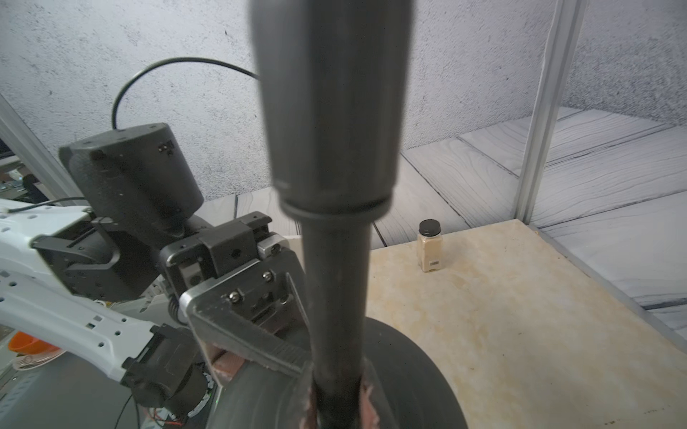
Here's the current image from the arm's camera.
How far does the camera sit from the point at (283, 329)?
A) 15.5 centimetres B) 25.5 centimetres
A) 15.5 centimetres
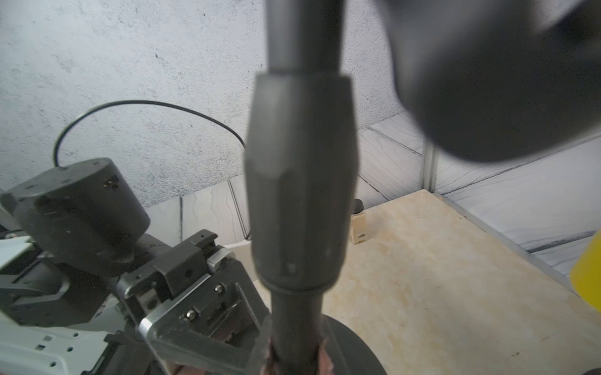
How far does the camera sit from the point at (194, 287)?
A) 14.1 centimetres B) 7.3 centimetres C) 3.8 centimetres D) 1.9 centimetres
A) 14.1 centimetres
